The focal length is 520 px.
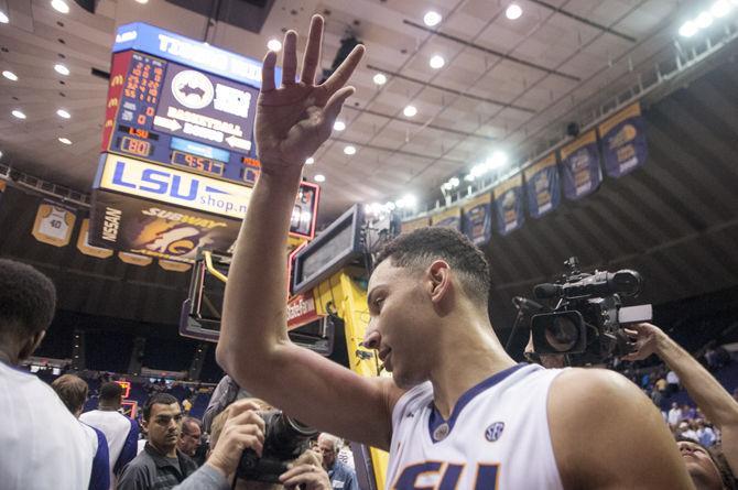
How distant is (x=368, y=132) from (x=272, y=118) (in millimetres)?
11533

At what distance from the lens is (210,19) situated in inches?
364

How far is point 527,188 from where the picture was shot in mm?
12156

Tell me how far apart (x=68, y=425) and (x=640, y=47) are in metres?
11.4

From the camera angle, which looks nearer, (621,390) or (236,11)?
(621,390)

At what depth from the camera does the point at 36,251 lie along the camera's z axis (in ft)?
62.1

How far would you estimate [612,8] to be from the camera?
905cm

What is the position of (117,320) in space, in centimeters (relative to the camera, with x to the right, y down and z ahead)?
(-1021, 308, 2095)

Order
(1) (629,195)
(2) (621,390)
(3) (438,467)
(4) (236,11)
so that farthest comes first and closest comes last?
(1) (629,195), (4) (236,11), (3) (438,467), (2) (621,390)

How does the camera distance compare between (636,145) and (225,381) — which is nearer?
(225,381)

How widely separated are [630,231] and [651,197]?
129cm

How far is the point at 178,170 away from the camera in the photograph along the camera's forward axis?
603 cm

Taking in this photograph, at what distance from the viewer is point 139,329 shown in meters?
21.2

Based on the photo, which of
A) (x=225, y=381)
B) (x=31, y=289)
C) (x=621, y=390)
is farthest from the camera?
(x=225, y=381)

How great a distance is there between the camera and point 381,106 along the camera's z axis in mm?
11750

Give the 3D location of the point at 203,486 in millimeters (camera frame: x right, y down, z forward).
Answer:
(-498, 725, 1553)

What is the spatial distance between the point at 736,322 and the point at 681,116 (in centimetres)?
581

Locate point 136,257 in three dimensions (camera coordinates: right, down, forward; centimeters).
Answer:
(-812, 42, 1802)

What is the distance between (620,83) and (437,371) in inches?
468

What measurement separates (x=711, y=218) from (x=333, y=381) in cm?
1481

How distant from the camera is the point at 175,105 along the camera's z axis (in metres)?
6.76

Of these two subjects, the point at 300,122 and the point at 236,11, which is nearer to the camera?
the point at 300,122

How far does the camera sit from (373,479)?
117 inches
